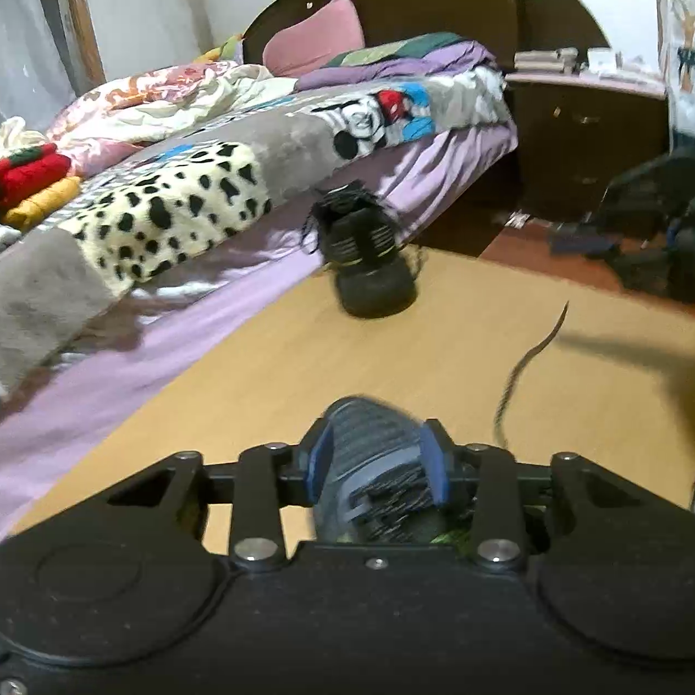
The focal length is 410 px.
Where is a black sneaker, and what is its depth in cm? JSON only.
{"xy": [356, 242], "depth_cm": 41.7}
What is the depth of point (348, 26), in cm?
130.6
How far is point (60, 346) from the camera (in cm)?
36.8
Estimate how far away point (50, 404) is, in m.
0.360
